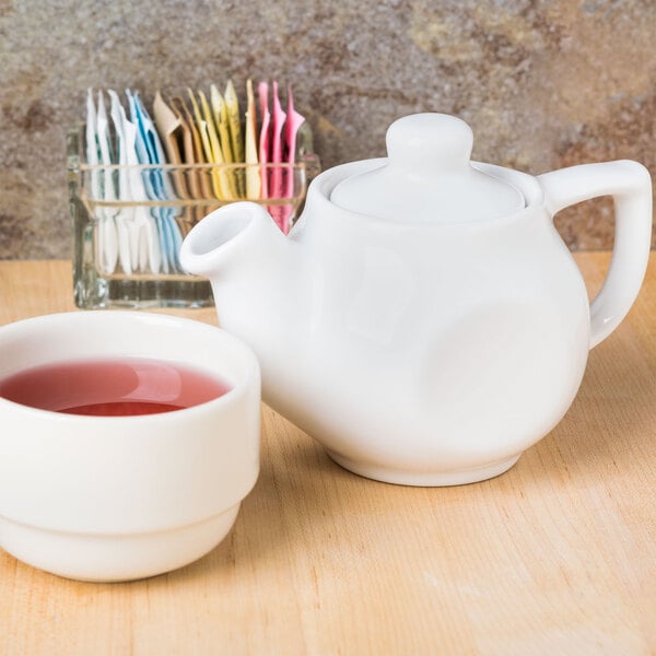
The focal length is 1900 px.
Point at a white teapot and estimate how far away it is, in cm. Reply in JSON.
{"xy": [424, 301], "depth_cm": 66.2}
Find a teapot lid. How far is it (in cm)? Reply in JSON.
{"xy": [429, 177], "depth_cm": 67.8}
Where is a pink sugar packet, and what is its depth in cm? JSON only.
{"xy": [277, 160], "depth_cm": 85.3}
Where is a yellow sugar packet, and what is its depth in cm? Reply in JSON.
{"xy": [252, 148], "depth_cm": 85.0}
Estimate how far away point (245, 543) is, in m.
0.664
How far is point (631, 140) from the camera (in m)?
0.921
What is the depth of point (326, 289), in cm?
67.2
